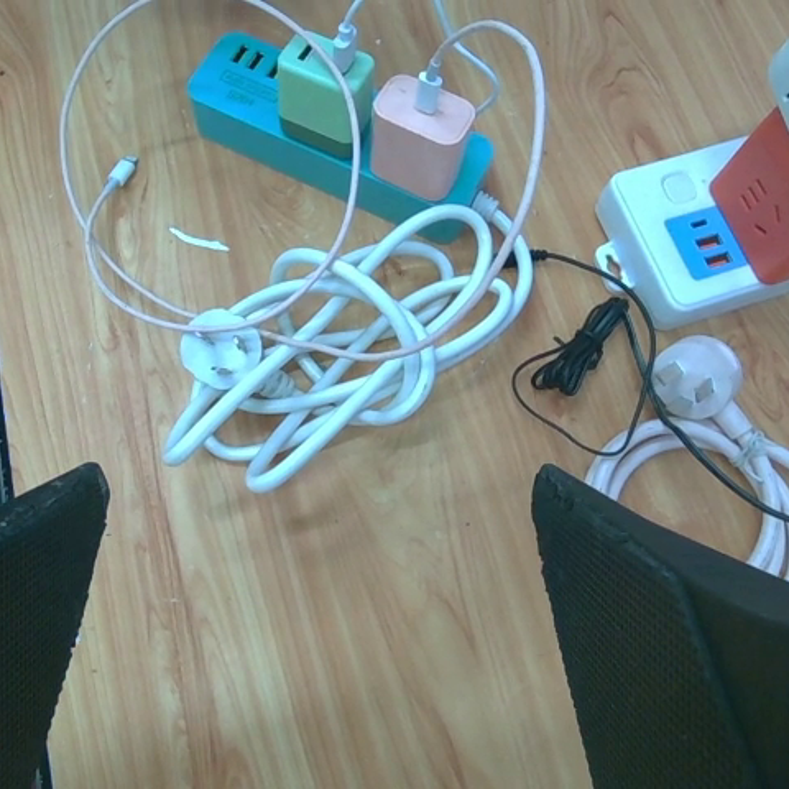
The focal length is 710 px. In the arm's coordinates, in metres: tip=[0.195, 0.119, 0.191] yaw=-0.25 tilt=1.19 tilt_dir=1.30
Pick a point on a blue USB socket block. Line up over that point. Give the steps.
Blue USB socket block: at (232, 94)
Where the gripper would land: (317, 560)
Offset right in the picture ~ -0.047 m
Offset up in the picture ~ 0.229 m
Picture right, in the arm's axes = (cos(yaw), sin(yaw)) = (cos(-0.25), sin(-0.25)) = (0.969, -0.247)
Picture up, in the arm's axes = (-sin(yaw), cos(yaw)) = (0.247, 0.969)
Move = offset right * picture right + offset up * picture up = -0.047 * (0.969, -0.247) + 0.229 * (0.247, 0.969) = (0.011, 0.234) m
Target = tip + move = (0.195, 0.119) + (0.011, 0.234) = (0.206, 0.353) m
Length of the move = sqrt(0.011**2 + 0.234**2) = 0.234 m
Lined up already (within 0.02 m)? 0.234 >= 0.02, so no
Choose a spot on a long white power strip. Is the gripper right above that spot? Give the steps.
Long white power strip: at (692, 291)
Where the gripper would land: (317, 560)
Offset right in the picture ~ 0.173 m
Offset up in the picture ~ 0.119 m
Picture right, in the arm's axes = (cos(yaw), sin(yaw)) = (cos(-0.25), sin(-0.25)) = (0.969, -0.247)
Picture up, in the arm's axes = (-sin(yaw), cos(yaw)) = (0.247, 0.969)
Move = offset right * picture right + offset up * picture up = 0.173 * (0.969, -0.247) + 0.119 * (0.247, 0.969) = (0.197, 0.073) m
Target = tip + move = (0.195, 0.119) + (0.197, 0.073) = (0.392, 0.192) m
Length of the move = sqrt(0.197**2 + 0.073**2) = 0.210 m
Lined up (within 0.02 m)? 0.210 >= 0.02, so no
